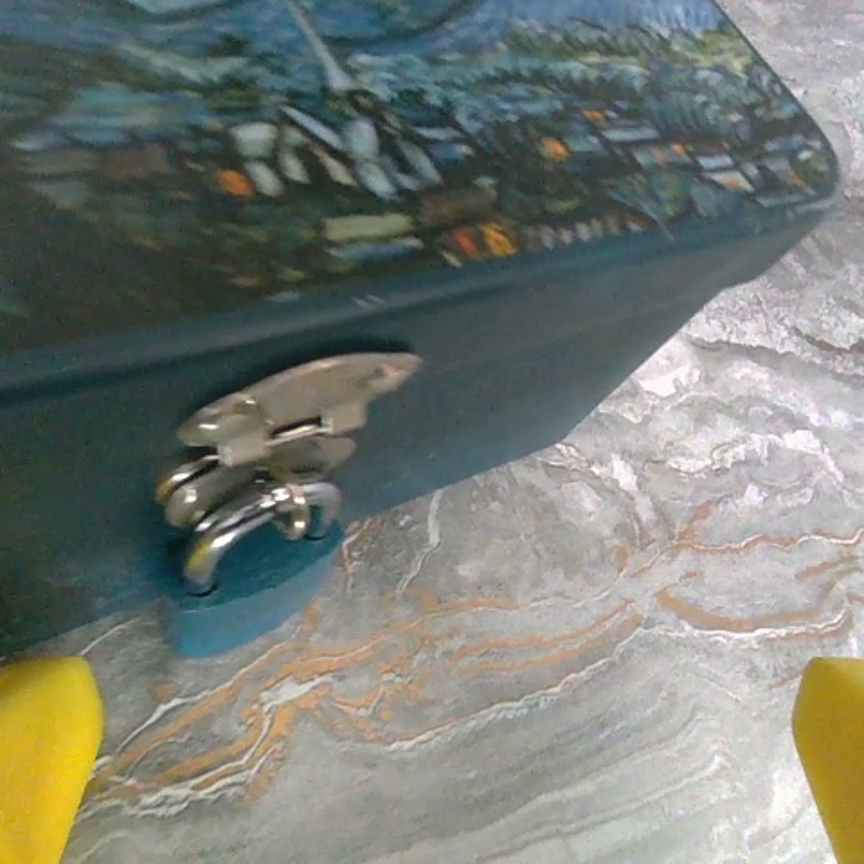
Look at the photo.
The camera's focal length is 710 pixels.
Q: Which horizontal and vertical shift centers the end effector on the box at (393, 216)? A rough figure will do.
A: 0 cm left / 6 cm up
Q: displacement to the hasp at (292, 411), fingertip origin, gripper axes
A rough figure will do.
A: 1 cm left / 5 cm up / 1 cm back
